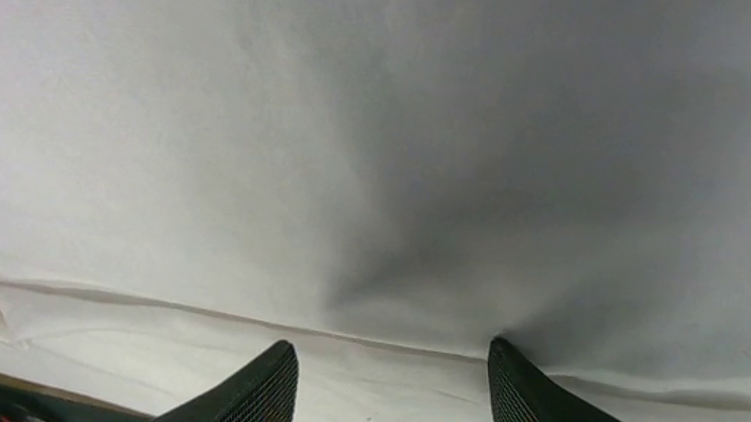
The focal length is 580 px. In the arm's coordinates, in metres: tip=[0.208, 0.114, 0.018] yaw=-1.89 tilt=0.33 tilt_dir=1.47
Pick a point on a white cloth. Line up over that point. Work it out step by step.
White cloth: pixel (384, 146)
Spot straight below the gripper: (397, 329)
Gap right in the image ~ 0.000 m
Gap up in the image ~ 0.064 m
Image right, in the arm's axes = (cos(yaw), sin(yaw)) = (cos(-1.89), sin(-1.89)) = (-0.314, -0.949)
Image up, in the arm's axes = (-sin(yaw), cos(yaw)) = (0.949, -0.314)
Move = gap right * image right + gap up * image up = 0.000 * (-0.314, -0.949) + 0.064 * (0.949, -0.314) = (0.061, -0.020) m
Goal = tip + move = (0.208, 0.114) + (0.061, -0.020) = (0.269, 0.094) m
Length of the move = sqrt(0.061**2 + (-0.020)**2) = 0.064 m
Already lined up (within 0.02 m)? 0.064 >= 0.02, so no
